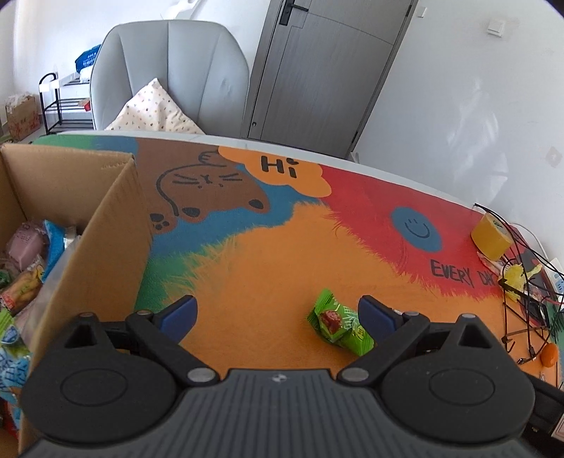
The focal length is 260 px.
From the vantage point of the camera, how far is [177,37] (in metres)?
0.539

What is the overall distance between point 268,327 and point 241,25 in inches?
64.97

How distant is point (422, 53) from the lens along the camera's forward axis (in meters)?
1.011

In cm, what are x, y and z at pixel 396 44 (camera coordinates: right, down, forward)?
(75.2, -122.0, 121.8)

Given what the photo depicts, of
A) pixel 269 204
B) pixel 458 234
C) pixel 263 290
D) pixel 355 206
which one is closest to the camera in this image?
pixel 263 290

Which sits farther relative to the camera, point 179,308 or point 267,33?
point 267,33

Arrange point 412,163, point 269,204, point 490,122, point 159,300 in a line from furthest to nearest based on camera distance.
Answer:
point 412,163 → point 490,122 → point 269,204 → point 159,300

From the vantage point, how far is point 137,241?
151mm

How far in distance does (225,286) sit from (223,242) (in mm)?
47

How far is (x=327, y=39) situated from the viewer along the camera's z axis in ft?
4.094

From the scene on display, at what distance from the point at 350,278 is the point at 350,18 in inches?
65.11

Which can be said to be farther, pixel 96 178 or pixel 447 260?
pixel 447 260

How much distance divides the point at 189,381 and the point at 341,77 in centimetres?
179.4

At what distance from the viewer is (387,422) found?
41mm

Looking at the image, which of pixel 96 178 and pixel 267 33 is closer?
pixel 96 178

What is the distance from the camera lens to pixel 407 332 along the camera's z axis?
0.080m

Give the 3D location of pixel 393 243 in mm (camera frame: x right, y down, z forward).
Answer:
(141, 9, 300)

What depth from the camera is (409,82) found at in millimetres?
1157

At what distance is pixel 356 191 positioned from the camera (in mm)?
354

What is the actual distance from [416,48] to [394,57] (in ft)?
0.770

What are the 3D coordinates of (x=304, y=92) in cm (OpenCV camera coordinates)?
(17.1, -93.3, 152.1)

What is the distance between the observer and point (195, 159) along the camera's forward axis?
0.314m

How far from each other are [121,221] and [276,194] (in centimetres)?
20.0
